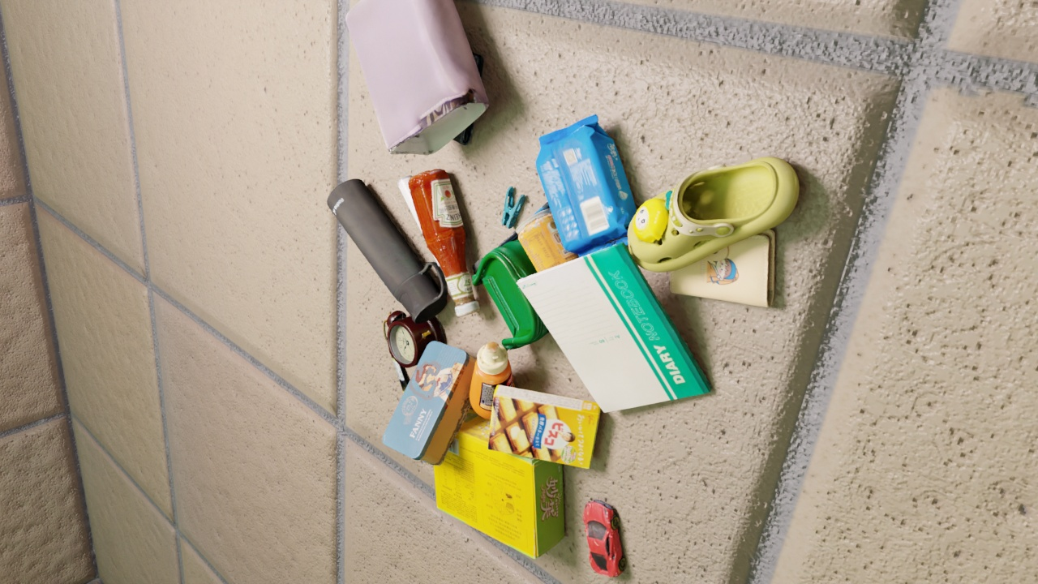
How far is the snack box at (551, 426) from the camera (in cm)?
97.8
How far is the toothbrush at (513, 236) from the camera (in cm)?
99.0
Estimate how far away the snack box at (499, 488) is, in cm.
109.3
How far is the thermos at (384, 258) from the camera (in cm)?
113.0
